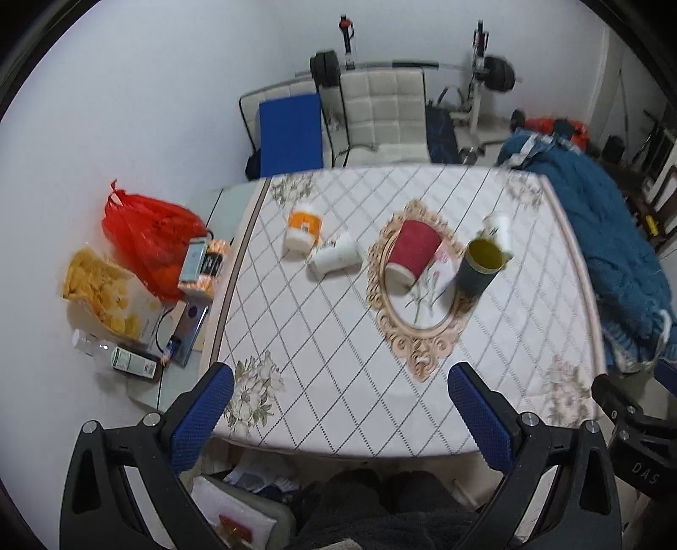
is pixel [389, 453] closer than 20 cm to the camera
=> nope
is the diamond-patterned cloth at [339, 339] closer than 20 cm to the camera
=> nope
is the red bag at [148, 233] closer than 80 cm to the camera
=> yep
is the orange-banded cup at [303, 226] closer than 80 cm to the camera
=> yep
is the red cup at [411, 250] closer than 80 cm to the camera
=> yep
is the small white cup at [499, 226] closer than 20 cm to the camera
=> nope
